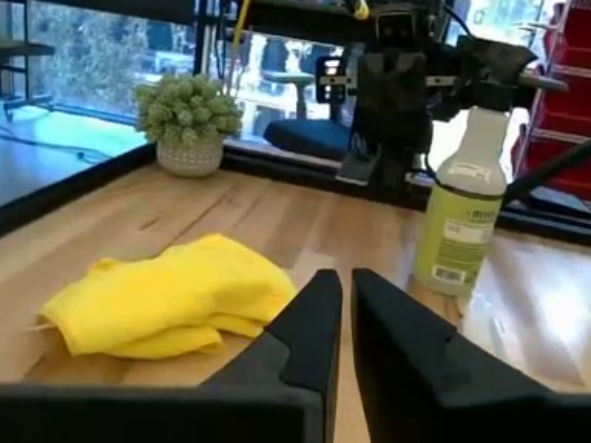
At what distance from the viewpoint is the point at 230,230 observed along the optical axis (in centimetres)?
57.9

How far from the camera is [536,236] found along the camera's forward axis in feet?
2.379

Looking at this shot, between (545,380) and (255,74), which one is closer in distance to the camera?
(545,380)

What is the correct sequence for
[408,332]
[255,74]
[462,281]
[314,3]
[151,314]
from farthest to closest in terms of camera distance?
[255,74], [314,3], [462,281], [151,314], [408,332]

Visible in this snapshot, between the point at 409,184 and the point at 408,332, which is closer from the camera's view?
the point at 408,332

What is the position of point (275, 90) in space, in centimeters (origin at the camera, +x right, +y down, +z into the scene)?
(-12.9, -84.7, 320.7)

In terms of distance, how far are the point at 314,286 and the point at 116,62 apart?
12.829ft

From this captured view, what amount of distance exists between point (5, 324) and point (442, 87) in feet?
1.583

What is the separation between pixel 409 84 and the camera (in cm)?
53.2

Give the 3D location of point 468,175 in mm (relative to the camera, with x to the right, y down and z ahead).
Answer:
(161, -43, 462)

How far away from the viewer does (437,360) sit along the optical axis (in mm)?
66

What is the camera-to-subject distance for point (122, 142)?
3.469 meters

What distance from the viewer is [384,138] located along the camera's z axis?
73.6 cm

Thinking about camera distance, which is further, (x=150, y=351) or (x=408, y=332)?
(x=150, y=351)

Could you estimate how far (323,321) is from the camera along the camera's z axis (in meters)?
0.077

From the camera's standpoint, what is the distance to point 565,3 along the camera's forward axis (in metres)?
2.566

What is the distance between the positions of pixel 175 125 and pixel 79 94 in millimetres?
3501

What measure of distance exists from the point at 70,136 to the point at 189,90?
315.2 cm

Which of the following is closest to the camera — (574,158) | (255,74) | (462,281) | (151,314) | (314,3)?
(151,314)

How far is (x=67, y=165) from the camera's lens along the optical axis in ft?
9.809

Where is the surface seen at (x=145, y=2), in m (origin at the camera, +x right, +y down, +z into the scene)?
(-0.999, -1.463, 3.293)

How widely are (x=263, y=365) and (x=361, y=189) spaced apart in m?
0.703

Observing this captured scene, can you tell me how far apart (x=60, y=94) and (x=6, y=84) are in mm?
451
